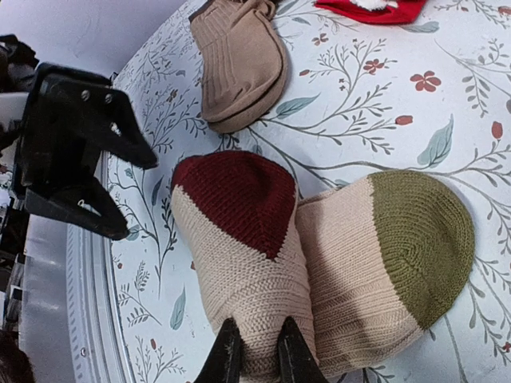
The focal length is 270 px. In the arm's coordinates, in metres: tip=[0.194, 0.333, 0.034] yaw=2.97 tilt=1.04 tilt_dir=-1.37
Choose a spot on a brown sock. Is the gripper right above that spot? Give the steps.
Brown sock: pixel (239, 60)
Where the gripper would land: (260, 328)
Error right in the image ≈ -0.026 m
Error up in the image ≈ 0.205 m
Image right, in the arm's axes = (cos(yaw), sin(yaw)) = (cos(2.97), sin(2.97)) = (-0.985, 0.171)
Image up, in the arm's axes = (-sin(yaw), cos(yaw)) = (-0.171, -0.985)
Move = error right × image right + error up × image up = -0.026 × (-0.985, 0.171) + 0.205 × (-0.171, -0.985) = (-0.009, -0.206) m
Target = tip + move = (0.194, 0.333) + (-0.009, -0.206) = (0.185, 0.127) m
Distance to move = √((-0.009)² + (-0.206)²) = 0.206 m
Lined up (within 0.02 m)? 0.206 ≥ 0.02, so no
